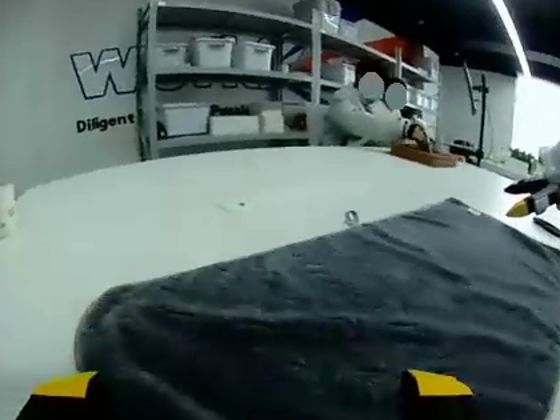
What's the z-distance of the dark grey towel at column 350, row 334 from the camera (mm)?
190
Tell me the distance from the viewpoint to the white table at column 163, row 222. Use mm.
386
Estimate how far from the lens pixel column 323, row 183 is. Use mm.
632
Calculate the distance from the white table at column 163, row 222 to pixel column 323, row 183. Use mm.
371
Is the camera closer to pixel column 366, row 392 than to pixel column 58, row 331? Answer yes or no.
yes
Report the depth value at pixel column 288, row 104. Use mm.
3016
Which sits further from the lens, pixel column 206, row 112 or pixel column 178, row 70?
pixel column 206, row 112
